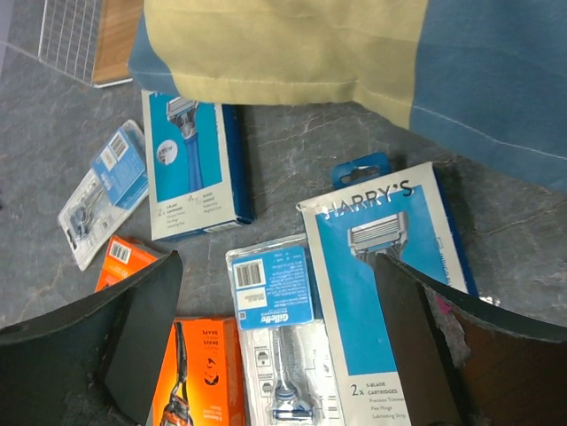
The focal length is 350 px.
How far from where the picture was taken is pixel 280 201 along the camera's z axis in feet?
1.156

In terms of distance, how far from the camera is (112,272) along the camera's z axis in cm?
41.5

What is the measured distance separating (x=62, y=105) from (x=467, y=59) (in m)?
0.582

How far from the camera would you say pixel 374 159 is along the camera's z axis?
0.940 ft

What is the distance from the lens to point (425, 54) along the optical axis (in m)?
0.176

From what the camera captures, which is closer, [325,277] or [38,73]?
[325,277]

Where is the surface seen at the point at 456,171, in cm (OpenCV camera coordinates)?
(14.4, -3.5, 28.4)

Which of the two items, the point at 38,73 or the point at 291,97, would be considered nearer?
the point at 291,97

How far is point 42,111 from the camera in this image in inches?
22.18

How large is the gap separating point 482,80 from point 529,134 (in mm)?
40

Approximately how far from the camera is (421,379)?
10.3 centimetres

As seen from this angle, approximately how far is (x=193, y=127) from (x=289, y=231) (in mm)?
154

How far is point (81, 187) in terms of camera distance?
496mm

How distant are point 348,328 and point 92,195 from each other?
398 mm

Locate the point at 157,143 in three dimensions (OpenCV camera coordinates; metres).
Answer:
(-0.142, -0.080, 0.393)

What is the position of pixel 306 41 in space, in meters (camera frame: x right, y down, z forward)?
(0.015, -0.104, 0.208)

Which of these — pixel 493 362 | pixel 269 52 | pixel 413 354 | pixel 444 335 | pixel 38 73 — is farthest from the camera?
pixel 38 73

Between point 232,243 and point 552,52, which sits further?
point 232,243

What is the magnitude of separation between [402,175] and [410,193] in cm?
1.6

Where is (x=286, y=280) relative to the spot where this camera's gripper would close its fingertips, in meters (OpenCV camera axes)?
(0.006, 0.040, 0.170)

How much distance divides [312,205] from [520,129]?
16.0cm

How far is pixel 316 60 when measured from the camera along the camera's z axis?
217mm

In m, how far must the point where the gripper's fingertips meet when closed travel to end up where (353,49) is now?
0.130

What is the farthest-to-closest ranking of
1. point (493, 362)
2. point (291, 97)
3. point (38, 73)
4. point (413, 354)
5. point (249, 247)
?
point (38, 73) → point (249, 247) → point (291, 97) → point (413, 354) → point (493, 362)

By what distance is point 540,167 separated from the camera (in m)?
0.191

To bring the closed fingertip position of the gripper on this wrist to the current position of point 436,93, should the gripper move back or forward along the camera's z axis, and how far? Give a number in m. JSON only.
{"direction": "forward", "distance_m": 0.044}

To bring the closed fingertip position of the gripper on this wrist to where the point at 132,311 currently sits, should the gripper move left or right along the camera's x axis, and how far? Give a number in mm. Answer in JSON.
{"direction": "left", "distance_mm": 42}
